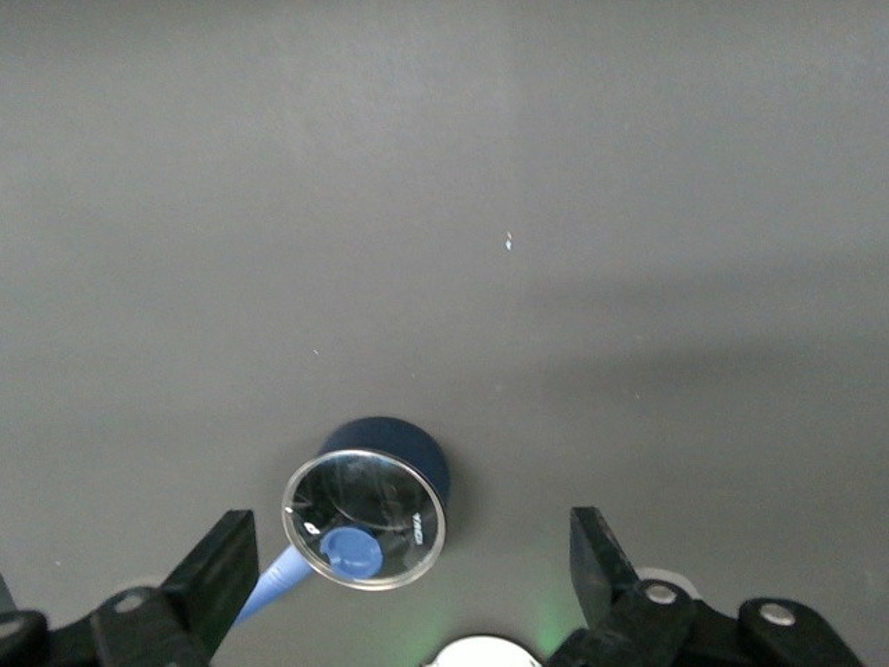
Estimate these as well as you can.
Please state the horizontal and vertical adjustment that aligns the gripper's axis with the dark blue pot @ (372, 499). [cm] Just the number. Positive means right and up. [-6.9, -13.6]
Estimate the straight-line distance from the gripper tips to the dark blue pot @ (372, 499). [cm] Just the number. 40.8
